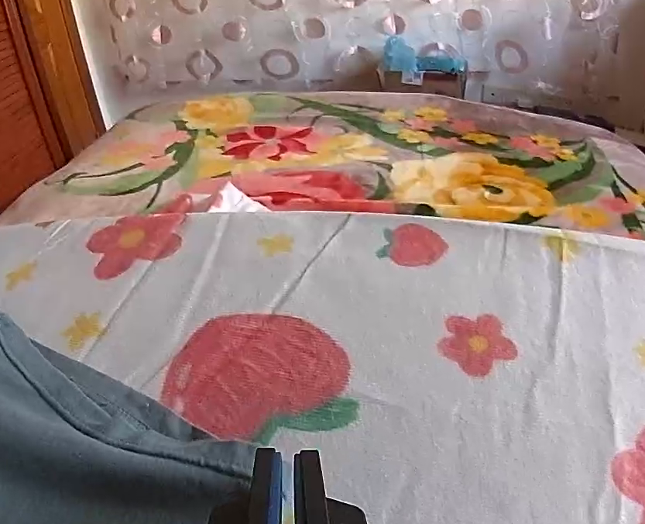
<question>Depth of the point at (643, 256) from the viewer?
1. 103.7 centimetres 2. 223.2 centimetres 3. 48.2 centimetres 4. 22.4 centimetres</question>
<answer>4.</answer>
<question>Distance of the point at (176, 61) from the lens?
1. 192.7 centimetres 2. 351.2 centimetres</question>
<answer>1.</answer>
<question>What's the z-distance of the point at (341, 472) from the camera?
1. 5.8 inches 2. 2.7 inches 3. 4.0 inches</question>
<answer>1.</answer>
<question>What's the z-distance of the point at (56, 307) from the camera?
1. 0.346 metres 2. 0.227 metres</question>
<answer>2.</answer>
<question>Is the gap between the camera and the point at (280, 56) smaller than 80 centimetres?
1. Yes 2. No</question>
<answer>2.</answer>
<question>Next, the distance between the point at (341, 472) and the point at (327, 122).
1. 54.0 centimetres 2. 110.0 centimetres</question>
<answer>2.</answer>
